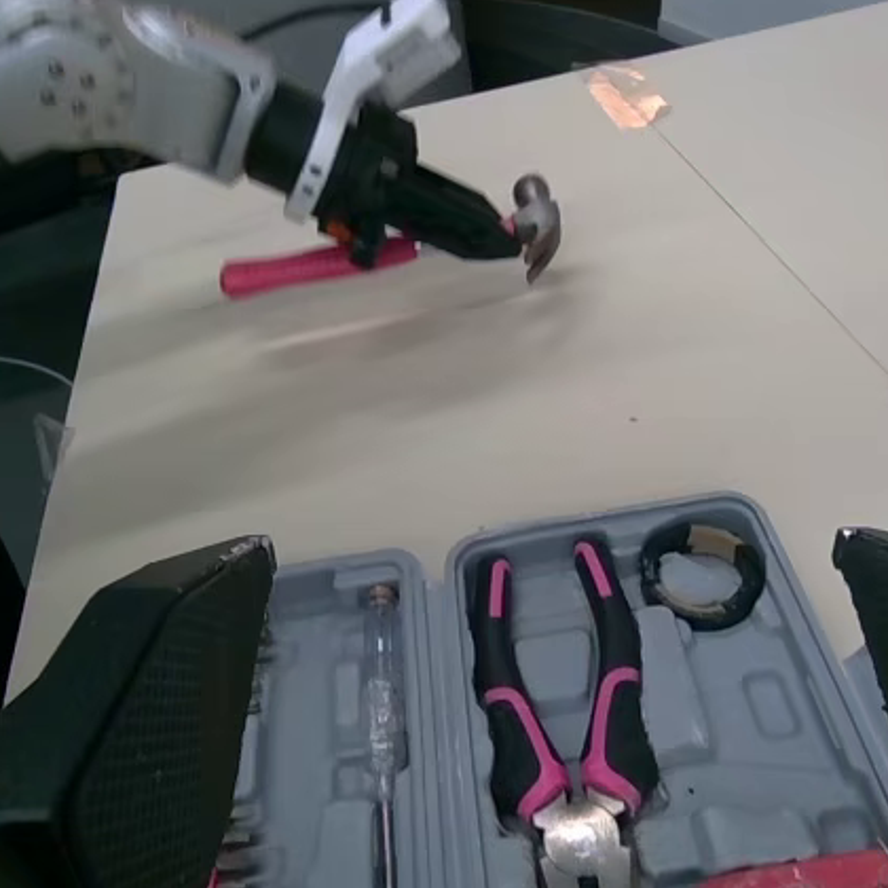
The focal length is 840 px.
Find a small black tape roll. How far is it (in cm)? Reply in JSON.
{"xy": [690, 540], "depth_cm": 30.9}
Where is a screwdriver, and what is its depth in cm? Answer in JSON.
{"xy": [379, 624], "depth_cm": 30.6}
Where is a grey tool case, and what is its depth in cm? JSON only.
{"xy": [774, 753], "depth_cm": 25.7}
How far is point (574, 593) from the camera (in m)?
0.31
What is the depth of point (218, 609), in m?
0.08
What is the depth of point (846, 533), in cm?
10.1
